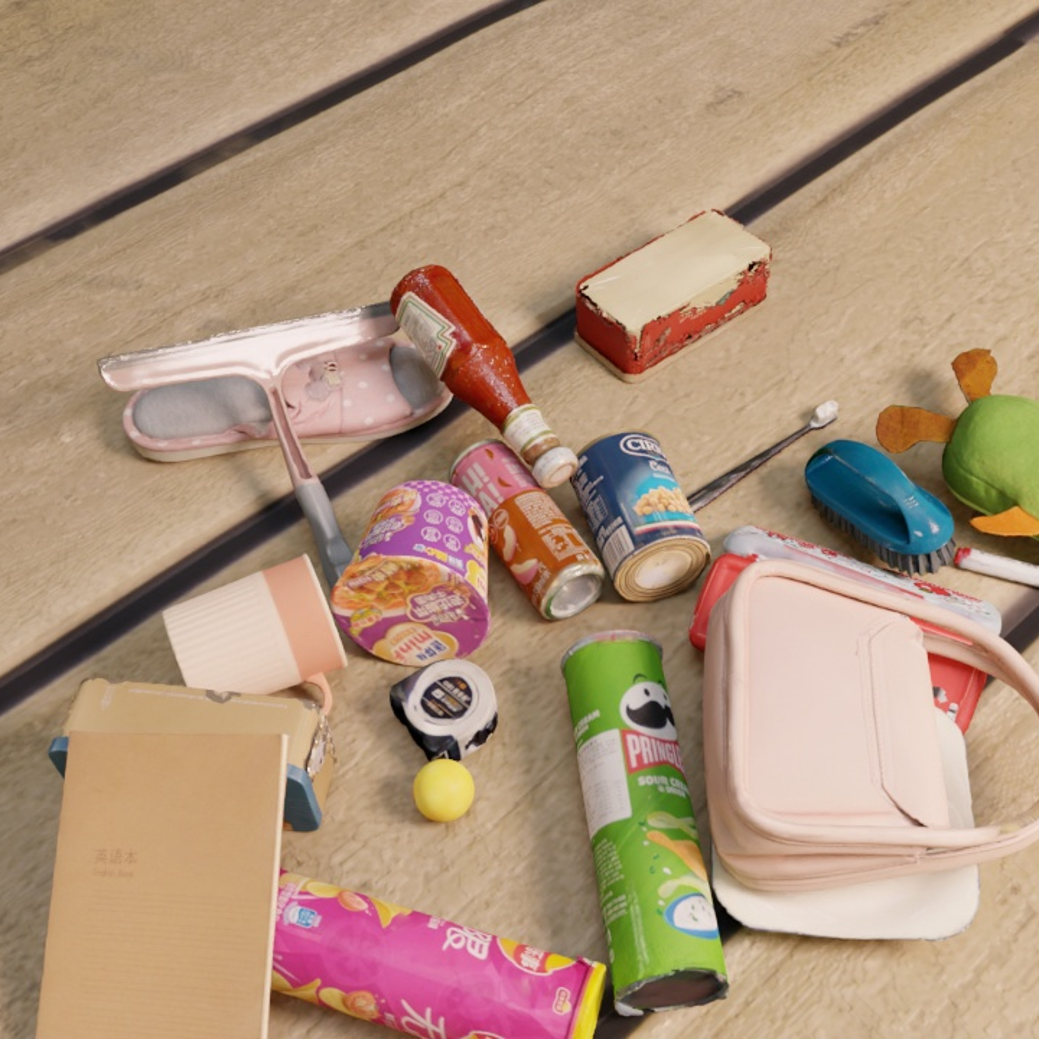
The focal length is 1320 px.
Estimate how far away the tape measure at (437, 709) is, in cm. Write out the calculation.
Opposite edges: (409, 734), (490, 678)
Real size across the line of sight ≈ 6.7 cm
Size in pixels = sqrt((490 - 409)^2 + (734 - 678)^2) = 98 px
Depth = focal length * real size / size in pixels = 1320 * 6.7 / 98 = 90.2 cm
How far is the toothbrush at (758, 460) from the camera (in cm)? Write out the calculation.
Opposite edges: (690, 508), (838, 405)
Real size across the line of sight ≈ 14.4 cm
Size in pixels = sqrt((838 - 690)^2 + (508 - 405)^2) = 180 px
Depth = focal length * real size / size in pixels = 1320 * 14.4 / 180 = 105.6 cm
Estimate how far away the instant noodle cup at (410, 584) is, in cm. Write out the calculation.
Opposite edges: (413, 480), (413, 667)
Real size across the line of sight ≈ 13.3 cm
Size in pixels = 667 - 480 = 187 px
Depth = focal length * real size / size in pixels = 1320 * 13.3 / 187 = 93.9 cm
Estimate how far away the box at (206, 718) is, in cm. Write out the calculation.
Opposite edges: (68, 713), (330, 778)
Real size across the line of sight ≈ 17.5 cm
Size in pixels = sqrt((330 - 68)^2 + (778 - 713)^2) = 270 px
Depth = focal length * real size / size in pixels = 1320 * 17.5 / 270 = 85.6 cm
